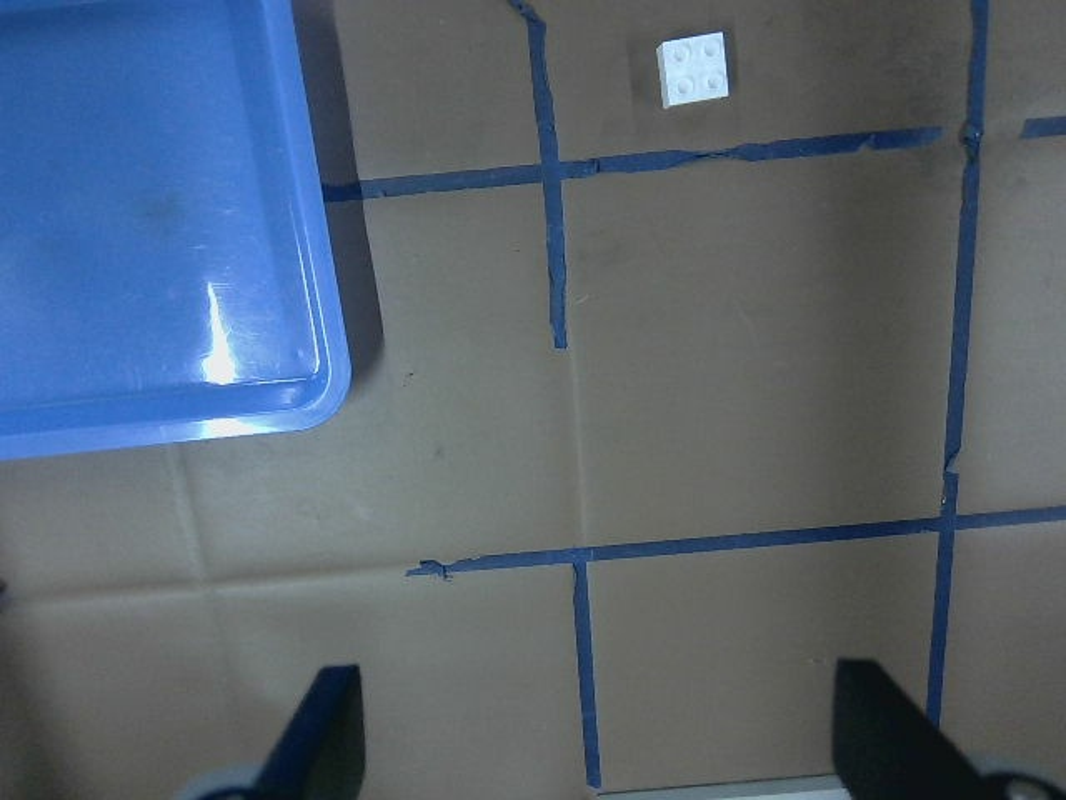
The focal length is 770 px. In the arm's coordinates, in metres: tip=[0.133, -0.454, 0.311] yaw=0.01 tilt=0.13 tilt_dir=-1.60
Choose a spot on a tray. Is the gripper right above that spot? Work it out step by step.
Tray: pixel (152, 200)
Spot straight below the gripper: (559, 381)
Offset right in the picture ≈ -0.231 m
Offset up in the picture ≈ 0.111 m
Picture right, in the arm's axes = (cos(yaw), sin(yaw)) = (cos(0.01), sin(0.01)) = (1.000, 0.010)
Picture up, in the arm's axes = (-sin(yaw), cos(yaw)) = (-0.010, 1.000)
Move = offset right × picture right + offset up × picture up = -0.231 × (1.000, 0.010) + 0.111 × (-0.010, 1.000) = (-0.232, 0.109) m
Goal = tip + move = (0.133, -0.454) + (-0.232, 0.109) = (-0.099, -0.345) m
Distance to move = √((-0.232)² + 0.109²) = 0.256 m
Lined up (within 0.02 m)? 0.256 ≥ 0.02, so no
